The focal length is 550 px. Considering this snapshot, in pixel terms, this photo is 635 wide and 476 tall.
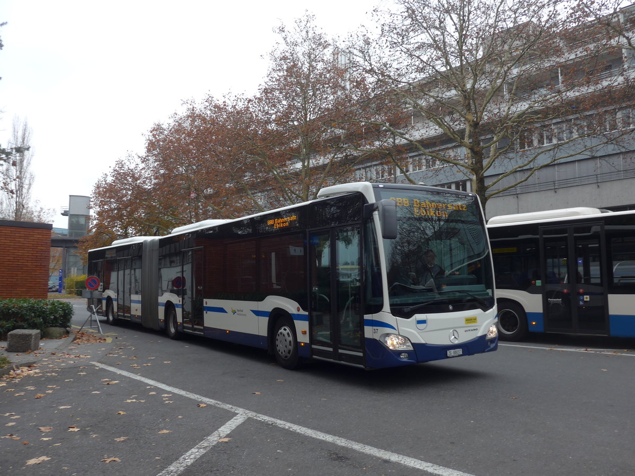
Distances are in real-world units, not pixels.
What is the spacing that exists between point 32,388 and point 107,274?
12710 millimetres

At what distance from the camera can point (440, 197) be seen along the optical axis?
848cm

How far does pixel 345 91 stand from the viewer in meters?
23.1

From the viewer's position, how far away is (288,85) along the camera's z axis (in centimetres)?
2475

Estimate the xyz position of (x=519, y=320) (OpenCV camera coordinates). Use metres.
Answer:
(4.81, 1.97, 13.03)

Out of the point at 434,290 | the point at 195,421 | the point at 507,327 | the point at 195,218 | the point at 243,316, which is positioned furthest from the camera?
the point at 195,218

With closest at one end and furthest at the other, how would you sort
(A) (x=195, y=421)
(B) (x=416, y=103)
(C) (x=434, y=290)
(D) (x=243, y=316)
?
1. (A) (x=195, y=421)
2. (C) (x=434, y=290)
3. (D) (x=243, y=316)
4. (B) (x=416, y=103)

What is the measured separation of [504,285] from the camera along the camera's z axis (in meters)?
13.3

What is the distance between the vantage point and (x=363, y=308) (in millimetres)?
7875

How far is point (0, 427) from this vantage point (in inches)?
245

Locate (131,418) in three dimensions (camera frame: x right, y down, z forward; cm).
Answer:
(-222, 215, 652)

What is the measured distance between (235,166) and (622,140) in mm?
16496

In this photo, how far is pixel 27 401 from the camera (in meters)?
7.58

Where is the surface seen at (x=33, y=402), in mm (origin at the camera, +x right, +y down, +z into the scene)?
(-3903, 2262, 7508)

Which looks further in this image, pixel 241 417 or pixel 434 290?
pixel 434 290

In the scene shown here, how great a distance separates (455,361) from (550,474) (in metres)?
5.72

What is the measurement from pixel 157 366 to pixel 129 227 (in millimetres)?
27895

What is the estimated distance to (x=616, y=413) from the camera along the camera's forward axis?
6.15 metres

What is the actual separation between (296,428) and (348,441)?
752 mm

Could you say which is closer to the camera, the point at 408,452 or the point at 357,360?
the point at 408,452

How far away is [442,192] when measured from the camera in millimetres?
8570

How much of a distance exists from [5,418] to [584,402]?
23.2 feet

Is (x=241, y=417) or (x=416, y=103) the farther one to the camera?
(x=416, y=103)
